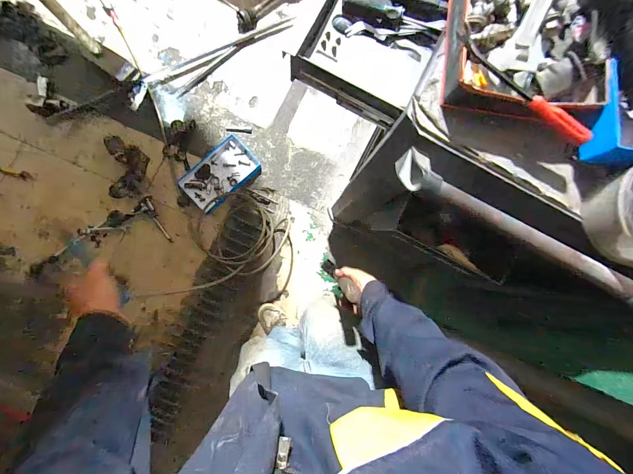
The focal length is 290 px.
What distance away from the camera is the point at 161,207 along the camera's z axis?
1448 mm

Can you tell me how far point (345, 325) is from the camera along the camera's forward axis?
71.0 centimetres

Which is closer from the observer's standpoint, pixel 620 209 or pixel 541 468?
pixel 541 468

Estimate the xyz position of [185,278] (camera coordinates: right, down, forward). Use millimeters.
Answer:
(-656, 211, 1429)

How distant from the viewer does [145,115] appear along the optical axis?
1.448m

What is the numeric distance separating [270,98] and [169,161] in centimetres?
62.2

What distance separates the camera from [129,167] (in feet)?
4.621

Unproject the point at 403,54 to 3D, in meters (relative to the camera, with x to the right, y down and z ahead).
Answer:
(0.163, -0.343, 0.536)

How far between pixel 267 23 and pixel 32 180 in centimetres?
148.0

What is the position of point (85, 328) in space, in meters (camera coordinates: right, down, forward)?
(-0.300, 0.118, 0.368)

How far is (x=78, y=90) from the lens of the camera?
1441 millimetres

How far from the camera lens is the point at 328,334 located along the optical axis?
727 mm

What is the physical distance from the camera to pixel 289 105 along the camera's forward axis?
5.017 feet

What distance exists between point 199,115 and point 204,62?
30.7cm

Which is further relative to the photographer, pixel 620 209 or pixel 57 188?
pixel 57 188

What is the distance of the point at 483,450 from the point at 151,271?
1578mm

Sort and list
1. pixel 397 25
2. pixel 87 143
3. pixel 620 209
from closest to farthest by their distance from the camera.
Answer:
pixel 620 209 < pixel 397 25 < pixel 87 143

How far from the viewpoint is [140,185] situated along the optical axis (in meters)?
1.420

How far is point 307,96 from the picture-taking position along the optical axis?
4.944ft

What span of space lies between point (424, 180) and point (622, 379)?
47.0 centimetres

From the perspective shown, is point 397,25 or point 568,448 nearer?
point 568,448

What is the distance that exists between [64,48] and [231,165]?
3.512 ft

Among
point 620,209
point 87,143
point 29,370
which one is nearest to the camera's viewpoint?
point 29,370
